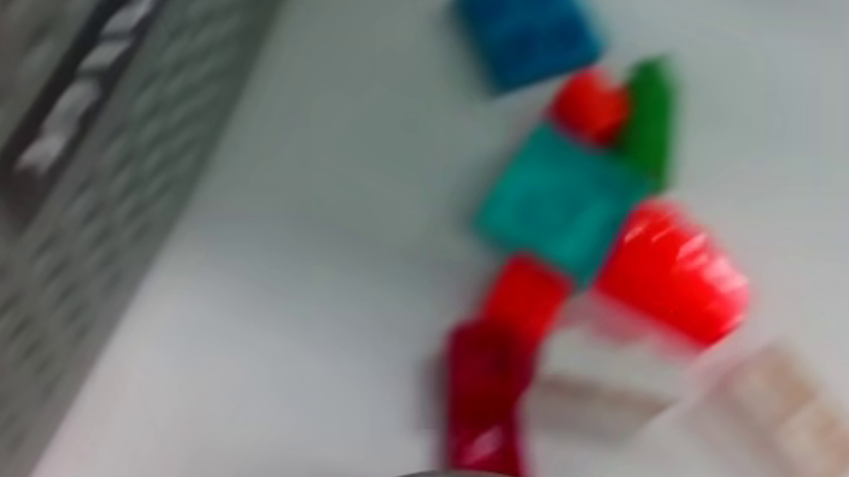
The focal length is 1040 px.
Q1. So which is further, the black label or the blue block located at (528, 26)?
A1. the blue block

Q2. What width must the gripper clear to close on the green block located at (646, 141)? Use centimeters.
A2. 1.1 cm

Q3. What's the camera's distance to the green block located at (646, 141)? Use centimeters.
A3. 25.4 cm

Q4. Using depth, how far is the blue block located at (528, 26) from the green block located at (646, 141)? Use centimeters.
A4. 4.3 cm

